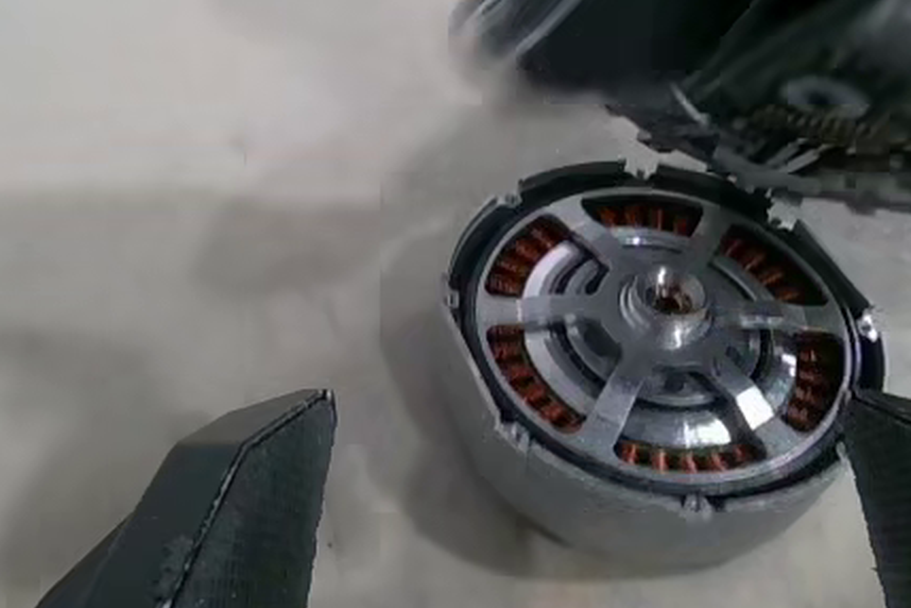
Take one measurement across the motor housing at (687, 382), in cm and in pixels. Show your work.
Actual size ~ 8.5 cm
Edge pixels: (453, 257), (835, 462)
Size in pixels = sqrt((835 - 453)**2 + (462 - 257)**2) = 434 px
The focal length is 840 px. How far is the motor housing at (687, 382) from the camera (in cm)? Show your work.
Distance from the camera = focal length * actual size / size in pixels = 840 * 8.5 / 434 = 16.5 cm
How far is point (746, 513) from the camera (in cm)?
14.9
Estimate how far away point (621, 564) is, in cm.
16.4
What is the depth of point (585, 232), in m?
0.182
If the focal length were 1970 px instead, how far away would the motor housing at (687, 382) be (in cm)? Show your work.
Distance from the camera = focal length * actual size / size in pixels = 1970 * 8.5 / 434 = 38.6 cm
